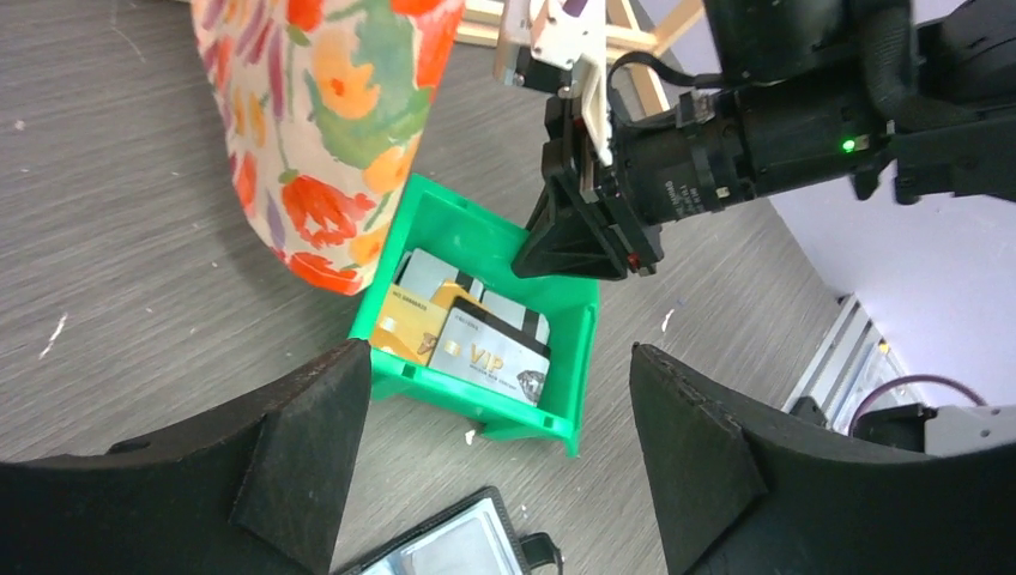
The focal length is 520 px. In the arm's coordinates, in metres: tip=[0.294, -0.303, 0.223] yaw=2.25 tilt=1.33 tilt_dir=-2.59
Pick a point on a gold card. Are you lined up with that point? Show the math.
Gold card: at (411, 320)
Going straight down, the gripper lands at: (342, 443)
Error right in the picture ~ 0.029 m
Error up in the picture ~ 0.077 m
Picture right, in the arm's axes = (cos(yaw), sin(yaw)) = (cos(2.25), sin(2.25)) = (-0.628, 0.778)
Picture up, in the arm's axes = (-sin(yaw), cos(yaw)) = (-0.778, -0.628)
Move = error right * picture right + error up * picture up = 0.029 * (-0.628, 0.778) + 0.077 * (-0.778, -0.628) = (-0.078, -0.026) m
Target = tip + move = (0.294, -0.303) + (-0.078, -0.026) = (0.216, -0.329) m
Length of the move = sqrt((-0.078)**2 + (-0.026)**2) = 0.082 m
Lined up (within 0.02 m)? 0.082 >= 0.02, so no
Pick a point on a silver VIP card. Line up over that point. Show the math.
Silver VIP card: at (488, 353)
Going straight down, the gripper lands at: (342, 443)
Error right in the picture ~ 0.084 m
Error up in the picture ~ 0.063 m
Picture right, in the arm's axes = (cos(yaw), sin(yaw)) = (cos(2.25), sin(2.25)) = (-0.628, 0.778)
Picture up, in the arm's axes = (-sin(yaw), cos(yaw)) = (-0.778, -0.628)
Move = error right * picture right + error up * picture up = 0.084 * (-0.628, 0.778) + 0.063 * (-0.778, -0.628) = (-0.102, 0.026) m
Target = tip + move = (0.294, -0.303) + (-0.102, 0.026) = (0.192, -0.277) m
Length of the move = sqrt((-0.102)**2 + 0.026**2) = 0.105 m
Lined up to begin with (within 0.02 m)? 0.105 >= 0.02, so no
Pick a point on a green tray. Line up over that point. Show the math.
Green tray: at (442, 224)
Going straight down, the gripper lands at: (342, 443)
Error right in the picture ~ 0.032 m
Error up in the picture ~ 0.132 m
Picture right, in the arm's axes = (cos(yaw), sin(yaw)) = (cos(2.25), sin(2.25)) = (-0.628, 0.778)
Picture up, in the arm's axes = (-sin(yaw), cos(yaw)) = (-0.778, -0.628)
Move = error right * picture right + error up * picture up = 0.032 * (-0.628, 0.778) + 0.132 * (-0.778, -0.628) = (-0.123, -0.058) m
Target = tip + move = (0.294, -0.303) + (-0.123, -0.058) = (0.171, -0.361) m
Length of the move = sqrt((-0.123)**2 + (-0.058)**2) = 0.136 m
Lined up to begin with (within 0.02 m)? 0.136 >= 0.02, so no
